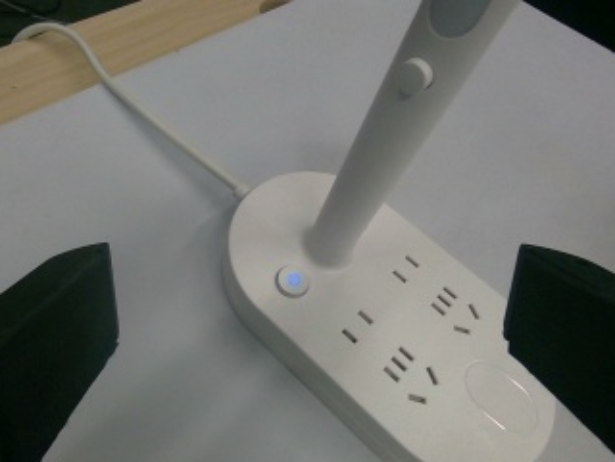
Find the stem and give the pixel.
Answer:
[371,145]

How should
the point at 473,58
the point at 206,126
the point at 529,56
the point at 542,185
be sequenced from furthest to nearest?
the point at 529,56 > the point at 542,185 > the point at 206,126 > the point at 473,58

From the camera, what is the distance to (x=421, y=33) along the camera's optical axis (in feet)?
0.369

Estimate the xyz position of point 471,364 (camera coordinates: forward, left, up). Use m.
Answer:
(0.200, -0.075, -0.062)

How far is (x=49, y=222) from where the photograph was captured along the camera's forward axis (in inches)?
8.36

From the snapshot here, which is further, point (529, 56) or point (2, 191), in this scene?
point (529, 56)

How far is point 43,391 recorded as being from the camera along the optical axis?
0.062 meters

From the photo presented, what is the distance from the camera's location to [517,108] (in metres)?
0.374

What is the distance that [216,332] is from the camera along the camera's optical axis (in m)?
0.206

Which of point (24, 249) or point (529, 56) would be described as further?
point (529, 56)

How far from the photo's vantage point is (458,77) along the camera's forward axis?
11.8 cm

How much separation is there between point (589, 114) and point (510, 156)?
0.396ft

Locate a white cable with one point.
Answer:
(152, 116)

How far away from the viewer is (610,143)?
0.379 m

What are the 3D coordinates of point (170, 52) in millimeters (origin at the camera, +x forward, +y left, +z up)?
(332, 113, 146)

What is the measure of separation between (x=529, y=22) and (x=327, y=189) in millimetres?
379

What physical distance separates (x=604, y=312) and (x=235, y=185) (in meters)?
0.189

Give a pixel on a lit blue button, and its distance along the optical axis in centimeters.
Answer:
[293,282], 19.5 centimeters

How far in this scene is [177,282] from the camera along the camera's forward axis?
0.214 metres
